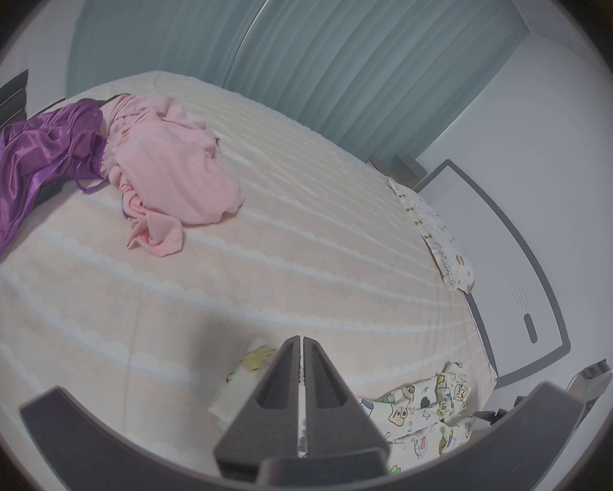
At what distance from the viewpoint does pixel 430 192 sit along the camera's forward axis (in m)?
1.19

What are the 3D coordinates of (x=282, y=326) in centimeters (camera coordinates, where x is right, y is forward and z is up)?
(-2.9, 19.6, -9.6)

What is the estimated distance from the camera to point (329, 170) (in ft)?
2.00

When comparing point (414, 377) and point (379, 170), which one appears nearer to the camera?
point (414, 377)

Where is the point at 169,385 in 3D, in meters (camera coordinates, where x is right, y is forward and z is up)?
(-0.120, 0.102, -0.124)

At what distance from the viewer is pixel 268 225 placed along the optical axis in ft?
0.92

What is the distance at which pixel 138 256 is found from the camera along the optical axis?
0.15 meters

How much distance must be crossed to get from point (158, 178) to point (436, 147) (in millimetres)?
1890

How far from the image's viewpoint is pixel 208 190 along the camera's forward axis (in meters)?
0.19

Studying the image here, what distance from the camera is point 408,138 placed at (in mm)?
1298

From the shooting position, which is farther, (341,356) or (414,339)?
(414,339)

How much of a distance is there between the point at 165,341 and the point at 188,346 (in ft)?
0.07

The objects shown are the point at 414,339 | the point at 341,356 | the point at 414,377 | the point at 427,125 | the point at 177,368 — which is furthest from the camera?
the point at 427,125

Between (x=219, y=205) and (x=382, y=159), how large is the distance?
1706mm

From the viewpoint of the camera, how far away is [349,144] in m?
1.33

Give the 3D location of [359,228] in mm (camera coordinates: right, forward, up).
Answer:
(137, 448, 44)

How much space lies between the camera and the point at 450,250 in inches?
26.52

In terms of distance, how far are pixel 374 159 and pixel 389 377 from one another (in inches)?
65.96

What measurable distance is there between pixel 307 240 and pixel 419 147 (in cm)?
174.1

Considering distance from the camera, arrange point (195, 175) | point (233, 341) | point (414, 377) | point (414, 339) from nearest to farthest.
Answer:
point (233, 341) < point (195, 175) < point (414, 377) < point (414, 339)

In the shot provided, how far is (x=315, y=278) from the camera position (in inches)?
10.58

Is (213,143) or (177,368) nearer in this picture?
(177,368)

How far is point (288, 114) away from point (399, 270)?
1.24 meters
